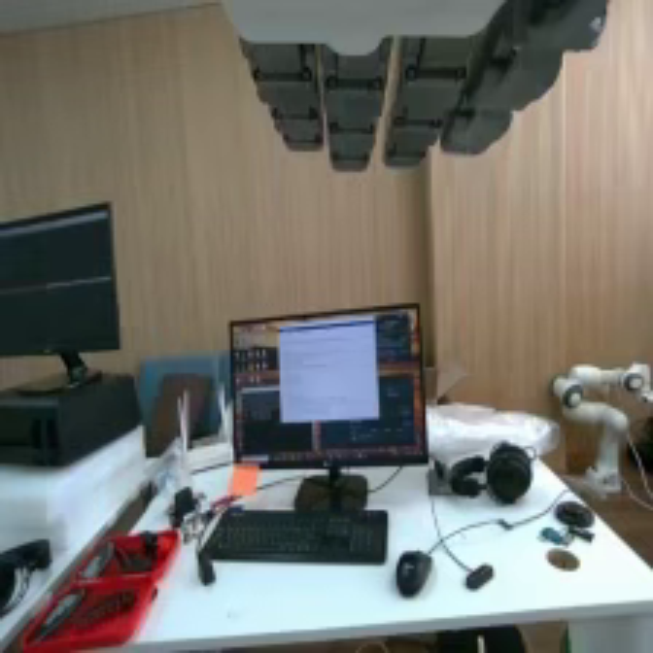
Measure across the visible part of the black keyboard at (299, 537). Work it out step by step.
True size ≈ 42.9 cm
Edge pixels: (211, 537), (386, 537)
Apparent size = 386 - 211 = 175 px
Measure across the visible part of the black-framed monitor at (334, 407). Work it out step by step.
True size ≈ 52.5 cm
Edge pixels: (235, 413), (424, 403)
Apparent size = sqrt((424 - 235)^2 + (413 - 403)^2) = 189 px
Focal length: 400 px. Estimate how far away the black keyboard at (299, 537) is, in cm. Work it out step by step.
Depth = focal length * true size / apparent size = 400 * 42.9 / 175 = 98.1 cm
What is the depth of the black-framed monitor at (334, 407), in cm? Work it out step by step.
Depth = focal length * true size / apparent size = 400 * 52.5 / 189 = 111.1 cm
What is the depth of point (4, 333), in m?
1.240
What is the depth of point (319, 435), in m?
1.093
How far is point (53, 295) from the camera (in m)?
1.202
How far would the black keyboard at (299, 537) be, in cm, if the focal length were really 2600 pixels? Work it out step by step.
Depth = focal length * true size / apparent size = 2600 * 42.9 / 175 = 637.4 cm
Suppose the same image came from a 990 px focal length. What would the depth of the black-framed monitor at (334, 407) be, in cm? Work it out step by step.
Depth = focal length * true size / apparent size = 990 * 52.5 / 189 = 275.0 cm
